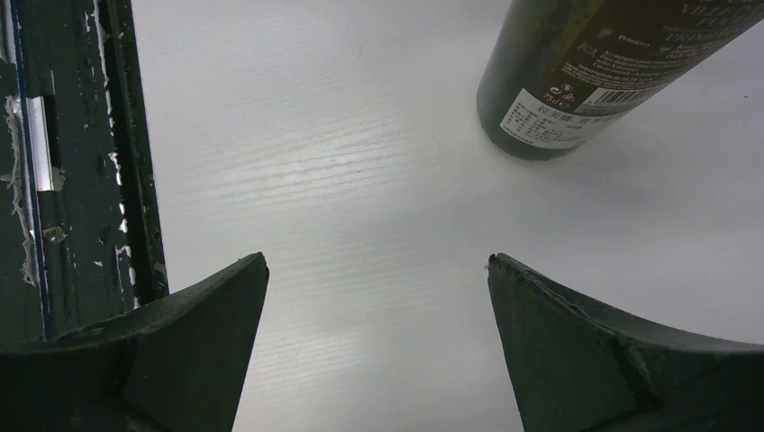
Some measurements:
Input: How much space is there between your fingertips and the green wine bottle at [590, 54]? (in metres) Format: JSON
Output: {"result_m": 0.103}
